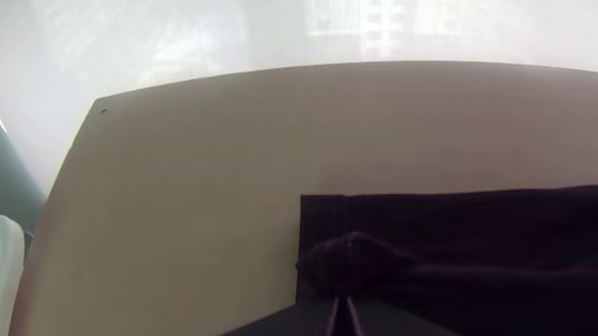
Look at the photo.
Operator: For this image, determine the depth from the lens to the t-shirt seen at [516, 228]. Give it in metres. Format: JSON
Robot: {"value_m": 0.202}
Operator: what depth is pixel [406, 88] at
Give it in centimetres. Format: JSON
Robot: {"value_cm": 30.8}
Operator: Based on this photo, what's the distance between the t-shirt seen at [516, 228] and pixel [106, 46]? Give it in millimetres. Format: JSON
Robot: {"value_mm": 543}
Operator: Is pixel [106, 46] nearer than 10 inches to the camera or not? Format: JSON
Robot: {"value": false}
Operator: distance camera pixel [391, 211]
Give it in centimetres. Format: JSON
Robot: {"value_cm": 21.9}
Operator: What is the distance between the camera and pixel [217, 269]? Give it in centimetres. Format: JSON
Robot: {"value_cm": 21.3}
